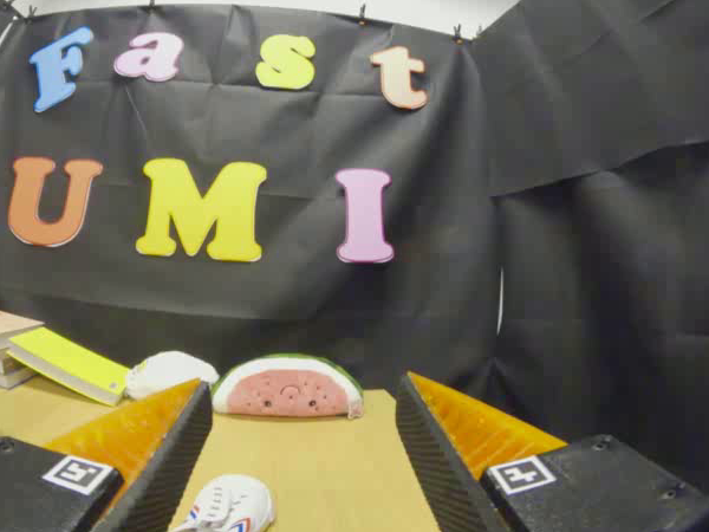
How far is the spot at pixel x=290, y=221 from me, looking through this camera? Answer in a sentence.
The estimated depth of the spot at pixel x=290, y=221 from the camera is 104.0cm.

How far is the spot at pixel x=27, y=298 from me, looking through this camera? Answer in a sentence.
The estimated depth of the spot at pixel x=27, y=298 from the camera is 79.9cm.

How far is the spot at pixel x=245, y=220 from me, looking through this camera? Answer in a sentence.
The estimated depth of the spot at pixel x=245, y=220 from the camera is 101.2cm.

